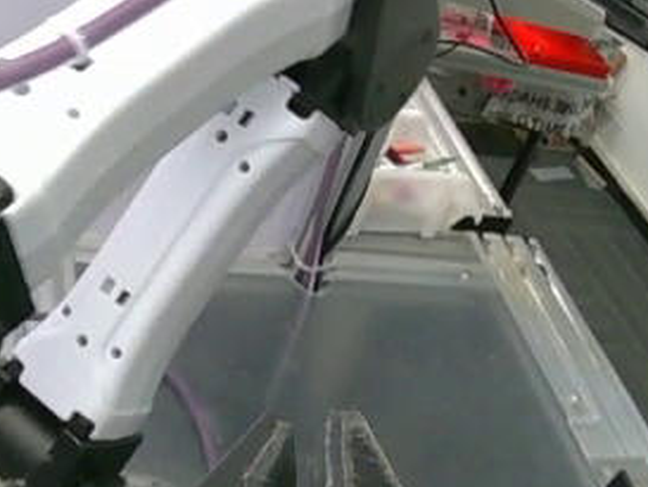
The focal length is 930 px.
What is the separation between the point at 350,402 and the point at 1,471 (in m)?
0.340

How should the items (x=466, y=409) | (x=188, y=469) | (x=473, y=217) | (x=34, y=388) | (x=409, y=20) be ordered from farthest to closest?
(x=473, y=217) > (x=466, y=409) > (x=188, y=469) > (x=34, y=388) > (x=409, y=20)

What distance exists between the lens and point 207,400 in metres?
0.694

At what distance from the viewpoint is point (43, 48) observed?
1.050 ft

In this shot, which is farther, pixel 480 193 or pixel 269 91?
pixel 480 193

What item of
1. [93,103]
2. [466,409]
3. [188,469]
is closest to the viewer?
[93,103]

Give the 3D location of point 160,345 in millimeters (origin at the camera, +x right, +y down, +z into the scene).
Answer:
(-81, 51, 461)

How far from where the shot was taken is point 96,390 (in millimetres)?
450

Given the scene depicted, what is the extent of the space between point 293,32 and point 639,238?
264.4 cm

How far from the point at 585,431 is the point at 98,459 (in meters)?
0.491

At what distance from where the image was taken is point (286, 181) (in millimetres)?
455

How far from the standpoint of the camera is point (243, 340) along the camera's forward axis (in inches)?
29.64

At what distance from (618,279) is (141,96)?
8.051 feet

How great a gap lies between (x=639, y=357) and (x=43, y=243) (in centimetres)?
225.2

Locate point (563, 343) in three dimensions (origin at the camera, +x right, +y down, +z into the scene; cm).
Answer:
(23.4, 9.8, 89.8)

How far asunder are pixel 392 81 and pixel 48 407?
0.761 feet

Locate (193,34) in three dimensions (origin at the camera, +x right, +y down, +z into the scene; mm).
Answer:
(-46, -74, 340)

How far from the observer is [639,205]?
2876mm

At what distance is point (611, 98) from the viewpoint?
3.013 meters

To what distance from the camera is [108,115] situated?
31.8 cm

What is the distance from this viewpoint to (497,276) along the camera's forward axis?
94.7 cm

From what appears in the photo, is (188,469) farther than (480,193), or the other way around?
(480,193)

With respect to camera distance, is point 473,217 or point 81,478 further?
point 473,217
